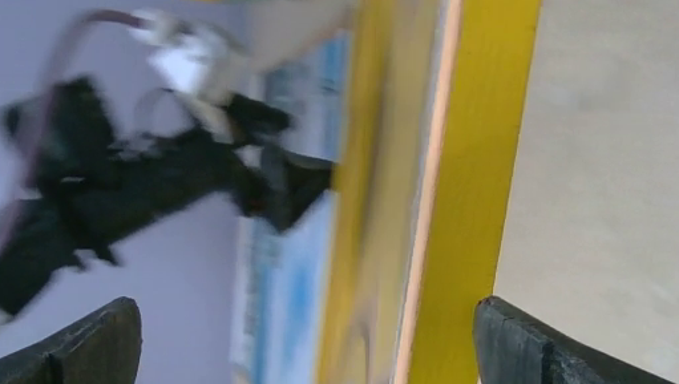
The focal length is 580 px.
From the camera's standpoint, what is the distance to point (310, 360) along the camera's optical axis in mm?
543

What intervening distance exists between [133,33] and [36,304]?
1.338 ft

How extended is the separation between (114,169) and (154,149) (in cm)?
3.3

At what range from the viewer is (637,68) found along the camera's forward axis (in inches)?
9.82

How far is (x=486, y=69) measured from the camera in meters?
0.143

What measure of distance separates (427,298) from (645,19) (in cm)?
17.4

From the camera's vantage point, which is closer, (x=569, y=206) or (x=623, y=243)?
(x=623, y=243)

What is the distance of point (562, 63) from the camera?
0.289 metres

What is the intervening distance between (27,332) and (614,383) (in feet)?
2.676

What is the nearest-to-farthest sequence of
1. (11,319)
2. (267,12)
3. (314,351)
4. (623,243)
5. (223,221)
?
1. (623,243)
2. (11,319)
3. (314,351)
4. (267,12)
5. (223,221)

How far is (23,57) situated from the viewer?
783 mm

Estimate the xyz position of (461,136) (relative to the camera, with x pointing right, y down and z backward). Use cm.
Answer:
(2.9, -1.3, -14.4)

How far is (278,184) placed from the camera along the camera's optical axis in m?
0.427

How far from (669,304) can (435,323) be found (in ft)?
0.414

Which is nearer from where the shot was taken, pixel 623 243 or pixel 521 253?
pixel 623 243

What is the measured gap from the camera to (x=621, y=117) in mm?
253

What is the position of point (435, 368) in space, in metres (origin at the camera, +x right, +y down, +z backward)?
(0.025, 0.046, -0.149)

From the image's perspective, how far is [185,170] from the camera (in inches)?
15.95

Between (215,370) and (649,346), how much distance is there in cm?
71.4

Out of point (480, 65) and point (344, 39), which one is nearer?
point (480, 65)

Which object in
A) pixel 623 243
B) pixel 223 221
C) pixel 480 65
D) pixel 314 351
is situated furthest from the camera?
pixel 223 221

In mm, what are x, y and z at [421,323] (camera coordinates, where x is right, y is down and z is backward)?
(21, 34, -148)

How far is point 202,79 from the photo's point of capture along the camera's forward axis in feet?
1.220
